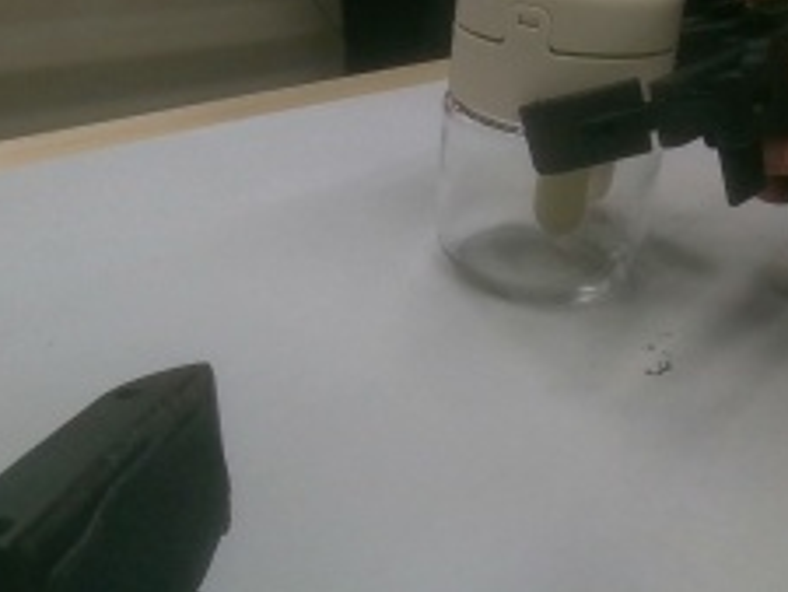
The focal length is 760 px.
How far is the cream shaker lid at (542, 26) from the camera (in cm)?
25.2
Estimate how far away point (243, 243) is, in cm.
31.8
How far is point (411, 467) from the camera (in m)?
0.216
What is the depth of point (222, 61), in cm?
160.3
